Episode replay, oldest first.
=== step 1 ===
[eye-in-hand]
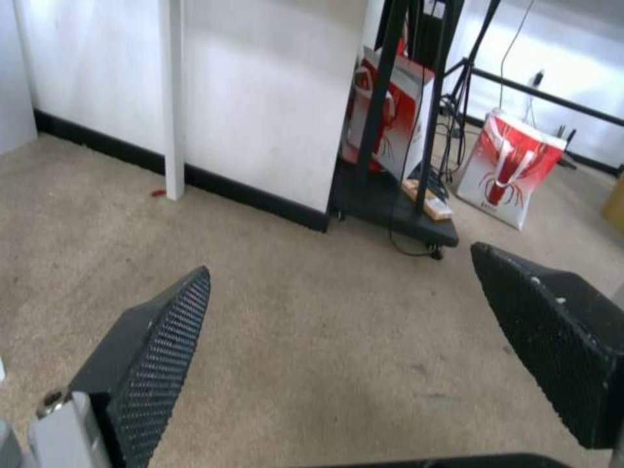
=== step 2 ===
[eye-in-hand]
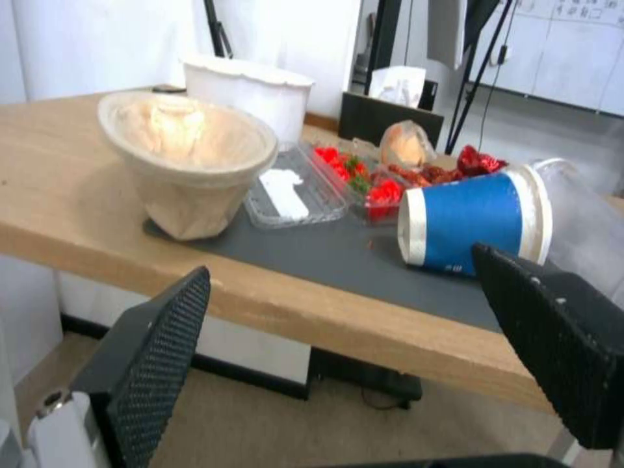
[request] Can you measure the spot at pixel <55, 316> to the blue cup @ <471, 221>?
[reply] My estimate is 129.8 cm.
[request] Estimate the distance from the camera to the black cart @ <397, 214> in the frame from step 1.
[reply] Maybe 98.2 cm.
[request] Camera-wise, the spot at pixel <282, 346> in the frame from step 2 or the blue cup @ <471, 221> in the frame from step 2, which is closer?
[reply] The blue cup @ <471, 221> in the frame from step 2 is nearer the lens.
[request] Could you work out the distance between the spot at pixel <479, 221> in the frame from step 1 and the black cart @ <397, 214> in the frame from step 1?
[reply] The distance is about 53.1 cm.
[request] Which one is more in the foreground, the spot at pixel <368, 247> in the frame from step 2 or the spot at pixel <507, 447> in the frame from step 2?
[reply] The spot at pixel <368, 247> in the frame from step 2.
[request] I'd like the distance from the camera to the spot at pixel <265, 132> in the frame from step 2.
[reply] That's 30.3 cm.
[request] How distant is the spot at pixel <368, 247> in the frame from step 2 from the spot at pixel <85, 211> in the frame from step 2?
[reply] Just about 25.8 cm.
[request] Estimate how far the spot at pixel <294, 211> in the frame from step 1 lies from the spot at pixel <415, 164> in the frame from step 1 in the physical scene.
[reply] Estimated: 41.8 cm.
